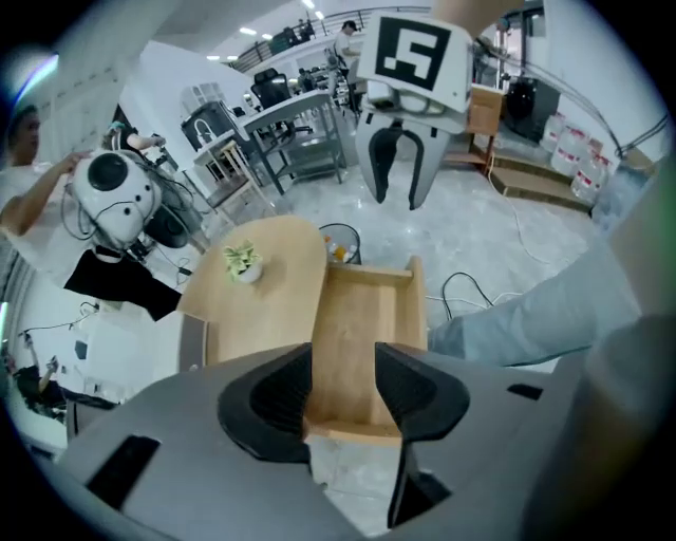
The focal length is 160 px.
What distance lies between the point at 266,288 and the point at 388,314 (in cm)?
28.2

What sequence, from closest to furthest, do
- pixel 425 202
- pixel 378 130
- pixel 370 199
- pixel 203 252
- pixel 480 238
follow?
pixel 378 130
pixel 480 238
pixel 425 202
pixel 370 199
pixel 203 252

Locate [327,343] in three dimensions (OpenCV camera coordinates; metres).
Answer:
(-0.030, 0.174, 0.339)

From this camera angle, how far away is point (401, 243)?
857 mm

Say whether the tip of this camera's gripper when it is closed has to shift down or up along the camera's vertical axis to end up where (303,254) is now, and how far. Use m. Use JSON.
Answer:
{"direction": "up", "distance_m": 0.084}

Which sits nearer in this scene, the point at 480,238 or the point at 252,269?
the point at 252,269

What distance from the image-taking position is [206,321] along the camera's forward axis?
0.991ft

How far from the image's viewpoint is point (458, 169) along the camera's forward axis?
1109 millimetres

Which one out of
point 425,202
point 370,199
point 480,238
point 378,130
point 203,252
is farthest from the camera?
point 203,252

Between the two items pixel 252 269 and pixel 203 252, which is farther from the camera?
pixel 203 252

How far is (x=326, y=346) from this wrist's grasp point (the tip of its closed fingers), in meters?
0.263

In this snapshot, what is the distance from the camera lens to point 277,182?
1.430 metres

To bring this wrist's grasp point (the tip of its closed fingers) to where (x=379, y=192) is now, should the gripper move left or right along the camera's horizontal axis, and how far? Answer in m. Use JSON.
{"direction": "right", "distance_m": 0.042}

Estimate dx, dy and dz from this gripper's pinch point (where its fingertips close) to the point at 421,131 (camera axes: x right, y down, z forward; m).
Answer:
(0.072, -0.189, 0.009)

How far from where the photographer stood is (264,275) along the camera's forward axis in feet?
1.115

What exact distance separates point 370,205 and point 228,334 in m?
1.102

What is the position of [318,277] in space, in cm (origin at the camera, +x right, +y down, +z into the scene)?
(-4.4, 1.9, 30.5)

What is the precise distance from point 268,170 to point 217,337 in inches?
61.84

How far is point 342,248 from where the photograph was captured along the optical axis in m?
0.712

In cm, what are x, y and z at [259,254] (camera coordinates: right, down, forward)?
(-21.3, -3.5, 38.4)

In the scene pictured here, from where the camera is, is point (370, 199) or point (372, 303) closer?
point (372, 303)

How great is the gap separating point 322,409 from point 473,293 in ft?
2.507

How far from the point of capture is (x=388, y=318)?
1.172ft

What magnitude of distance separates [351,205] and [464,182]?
96.6 centimetres

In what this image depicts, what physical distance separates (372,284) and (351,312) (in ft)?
0.293

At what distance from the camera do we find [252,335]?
266 millimetres

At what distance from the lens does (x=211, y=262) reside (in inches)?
16.86
